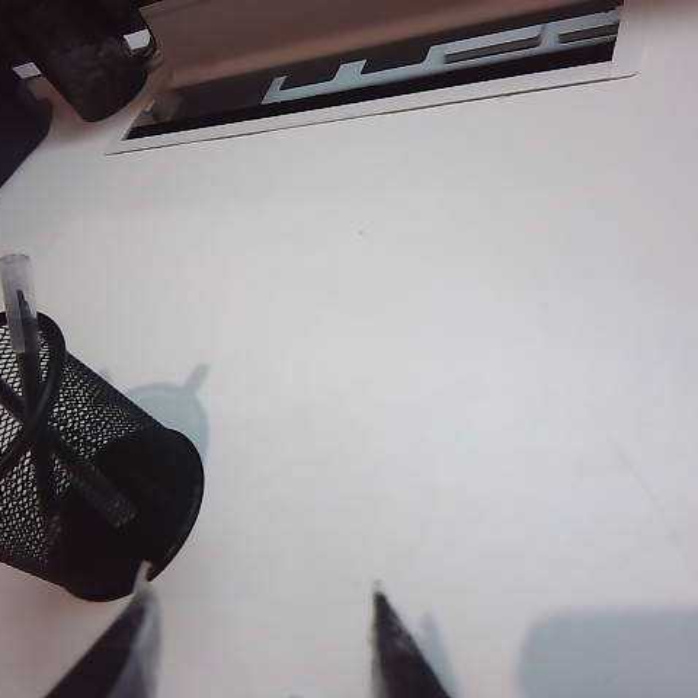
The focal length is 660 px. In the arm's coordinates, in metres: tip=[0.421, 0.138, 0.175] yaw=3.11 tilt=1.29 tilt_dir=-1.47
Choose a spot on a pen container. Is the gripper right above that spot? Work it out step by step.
Pen container: pixel (32, 458)
Going straight down, the gripper lands: below the image
Gap right in the image ≈ -0.125 m
Gap up in the image ≈ 0.082 m
Image right, in the arm's axes = (cos(yaw), sin(yaw)) = (cos(3.11), sin(3.11)) = (-1.000, 0.032)
Image up, in the arm's axes = (-sin(yaw), cos(yaw)) = (-0.032, -1.000)
Move = gap right × image right + gap up × image up = -0.125 × (-1.000, 0.032) + 0.082 × (-0.032, -1.000) = (0.122, -0.086) m
Target = tip + move = (0.421, 0.138) + (0.122, -0.086) = (0.543, 0.052) m
Distance to move = √(0.122² + (-0.086)²) = 0.149 m
Lined up (within 0.02 m)? 0.149 ≥ 0.02, so no
